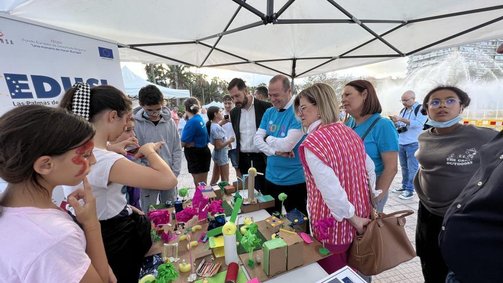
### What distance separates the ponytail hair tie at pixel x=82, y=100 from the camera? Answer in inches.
38.8 inches.

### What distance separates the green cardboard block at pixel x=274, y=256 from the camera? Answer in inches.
39.8 inches.

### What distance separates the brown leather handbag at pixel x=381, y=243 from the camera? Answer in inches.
44.2 inches.

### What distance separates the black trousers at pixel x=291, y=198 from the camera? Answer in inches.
71.7 inches.

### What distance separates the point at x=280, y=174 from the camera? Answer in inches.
71.4 inches.

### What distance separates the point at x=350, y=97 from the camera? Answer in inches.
62.1 inches.

